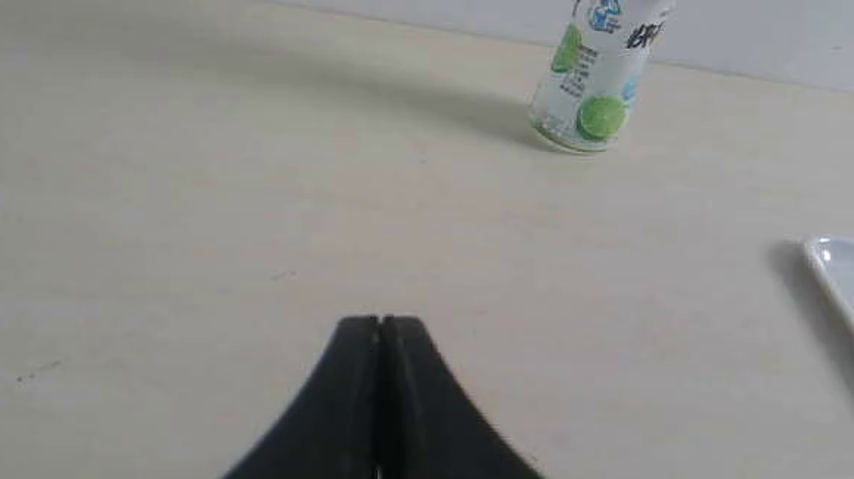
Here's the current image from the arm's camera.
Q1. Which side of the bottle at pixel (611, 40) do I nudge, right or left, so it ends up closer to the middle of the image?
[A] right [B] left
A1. [A]

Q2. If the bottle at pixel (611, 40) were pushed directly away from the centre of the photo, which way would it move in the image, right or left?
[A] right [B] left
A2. [A]

